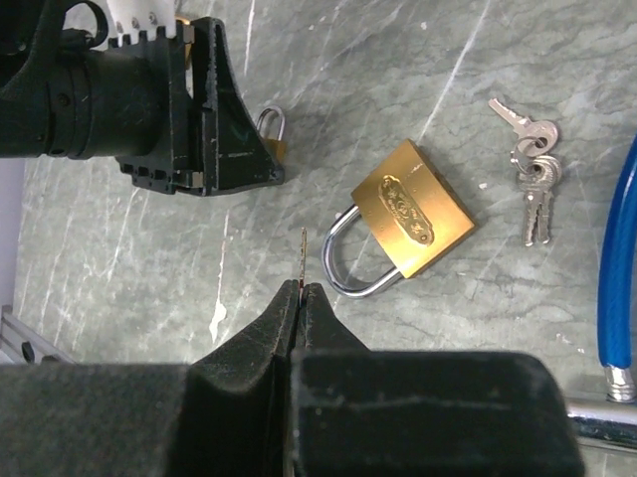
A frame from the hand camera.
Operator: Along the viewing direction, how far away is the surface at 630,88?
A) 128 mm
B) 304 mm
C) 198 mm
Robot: C)
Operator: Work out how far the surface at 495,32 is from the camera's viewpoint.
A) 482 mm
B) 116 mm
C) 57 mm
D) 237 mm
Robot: D)
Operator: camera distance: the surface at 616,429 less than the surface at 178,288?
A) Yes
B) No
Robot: A)
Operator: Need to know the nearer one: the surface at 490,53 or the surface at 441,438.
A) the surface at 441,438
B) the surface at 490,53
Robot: A)
